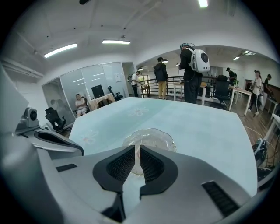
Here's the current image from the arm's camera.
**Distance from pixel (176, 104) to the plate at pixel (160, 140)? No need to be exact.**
0.4 m.

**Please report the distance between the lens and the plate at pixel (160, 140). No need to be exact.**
0.2 m.

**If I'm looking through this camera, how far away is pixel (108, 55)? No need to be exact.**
2.5 m.

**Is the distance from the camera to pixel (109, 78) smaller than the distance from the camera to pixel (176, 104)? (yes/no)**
No.

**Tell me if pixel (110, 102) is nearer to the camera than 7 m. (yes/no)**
Yes.

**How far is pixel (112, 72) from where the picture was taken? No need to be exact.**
3.0 m.

